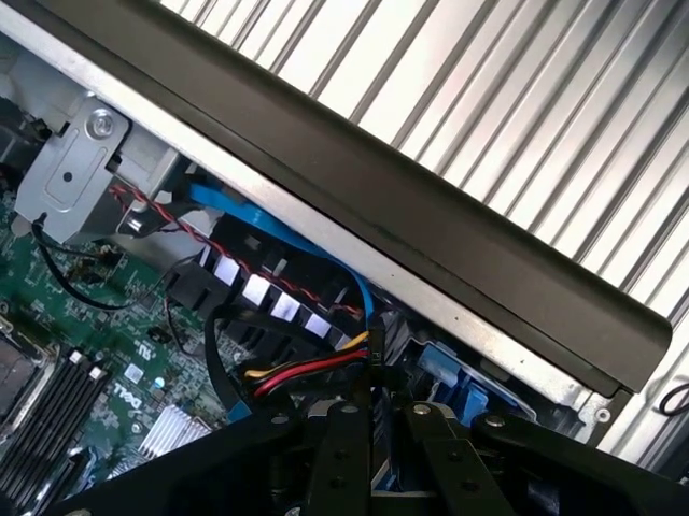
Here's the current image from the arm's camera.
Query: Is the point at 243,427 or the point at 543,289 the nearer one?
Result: Weighing the point at 243,427 against the point at 543,289 for camera distance, the nearer is the point at 243,427.
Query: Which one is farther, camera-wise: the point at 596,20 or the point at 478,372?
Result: As for the point at 596,20 and the point at 478,372, the farther away is the point at 596,20.
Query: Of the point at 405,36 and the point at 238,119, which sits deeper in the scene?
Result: Of the point at 405,36 and the point at 238,119, the one farther from the camera is the point at 405,36.
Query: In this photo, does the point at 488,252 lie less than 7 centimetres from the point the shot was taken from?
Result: no
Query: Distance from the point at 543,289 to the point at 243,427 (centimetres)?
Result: Going straight from the point at 243,427 to the point at 543,289 covers 11.5 centimetres.
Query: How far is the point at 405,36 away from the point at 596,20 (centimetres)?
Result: A string stretched from the point at 405,36 to the point at 596,20 would measure 14.4 centimetres.
